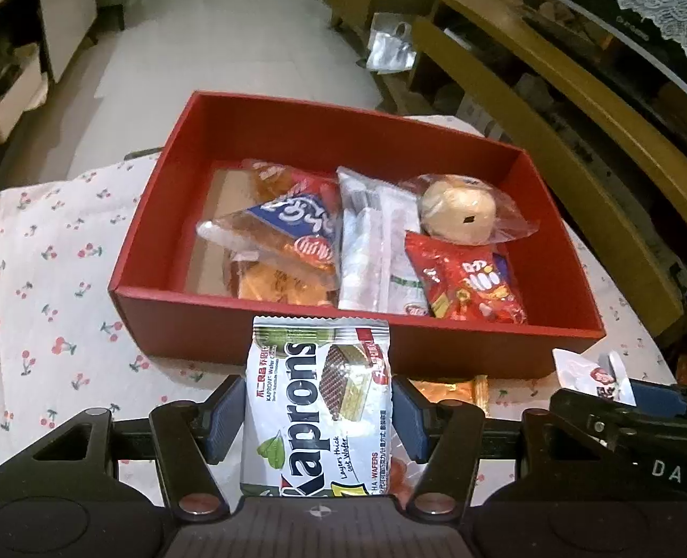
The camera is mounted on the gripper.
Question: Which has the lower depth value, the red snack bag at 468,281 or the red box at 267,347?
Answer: the red box

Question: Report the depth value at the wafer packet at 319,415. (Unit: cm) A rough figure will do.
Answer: 14 cm

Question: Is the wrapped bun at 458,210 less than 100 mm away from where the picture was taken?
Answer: no

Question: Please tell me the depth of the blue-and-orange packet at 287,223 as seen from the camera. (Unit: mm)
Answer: 241 mm

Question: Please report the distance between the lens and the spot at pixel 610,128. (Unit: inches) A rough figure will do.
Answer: 14 in

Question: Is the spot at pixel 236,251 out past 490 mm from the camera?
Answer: no

